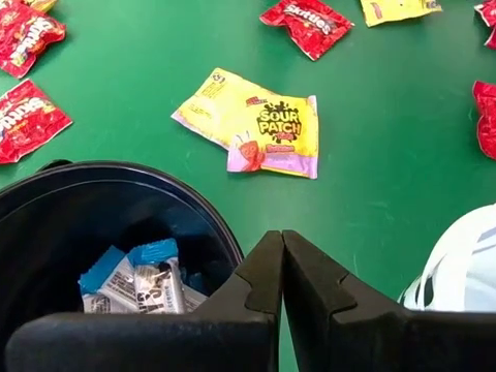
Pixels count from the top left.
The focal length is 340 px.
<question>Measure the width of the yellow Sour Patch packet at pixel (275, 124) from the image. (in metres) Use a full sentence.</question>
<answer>Width-wise, the yellow Sour Patch packet at pixel (275, 124) comes in at 0.075 m.</answer>
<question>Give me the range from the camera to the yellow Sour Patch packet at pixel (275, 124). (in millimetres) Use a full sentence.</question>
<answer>The range from the camera to the yellow Sour Patch packet at pixel (275, 124) is 290 mm.</answer>
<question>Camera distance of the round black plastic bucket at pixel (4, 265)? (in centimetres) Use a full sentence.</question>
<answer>The distance from the camera to the round black plastic bucket at pixel (4, 265) is 17.5 cm.</answer>
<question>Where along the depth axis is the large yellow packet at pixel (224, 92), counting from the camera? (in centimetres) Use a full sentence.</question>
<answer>In camera coordinates, the large yellow packet at pixel (224, 92) has a depth of 31.7 cm.</answer>
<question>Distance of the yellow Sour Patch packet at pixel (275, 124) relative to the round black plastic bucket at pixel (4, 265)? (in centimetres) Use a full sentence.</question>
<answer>Taking depth into account, the round black plastic bucket at pixel (4, 265) and the yellow Sour Patch packet at pixel (275, 124) are 21.2 cm apart.</answer>
